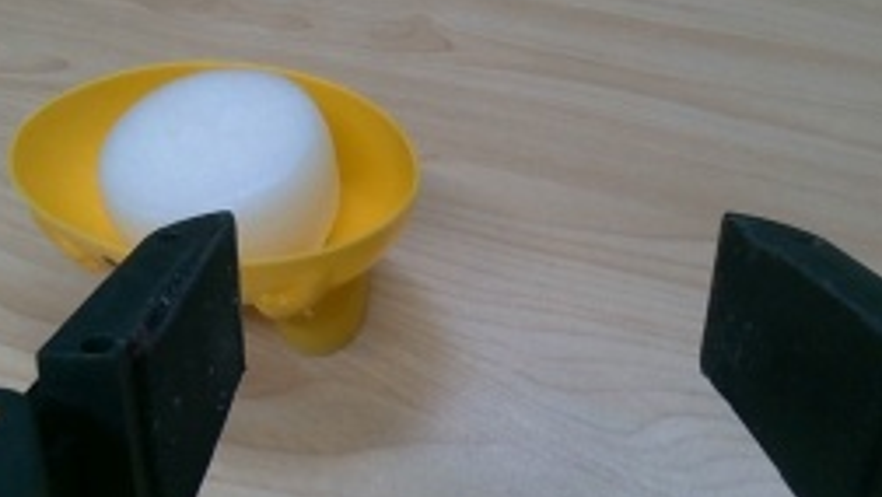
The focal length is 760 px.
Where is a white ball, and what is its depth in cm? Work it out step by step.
Position in the image: (218, 145)
Opposite edges: (99, 164), (334, 164)
Span in pixels = 334 − 99 = 235 px
Real span ≈ 6.4 cm
Distance = focal length × real span / span in pixels = 760 × 6.4 / 235 = 20.7 cm
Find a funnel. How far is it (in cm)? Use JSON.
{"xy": [302, 288], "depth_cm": 19.6}
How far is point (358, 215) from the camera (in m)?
0.220
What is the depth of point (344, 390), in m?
0.226
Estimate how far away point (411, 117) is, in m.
0.299
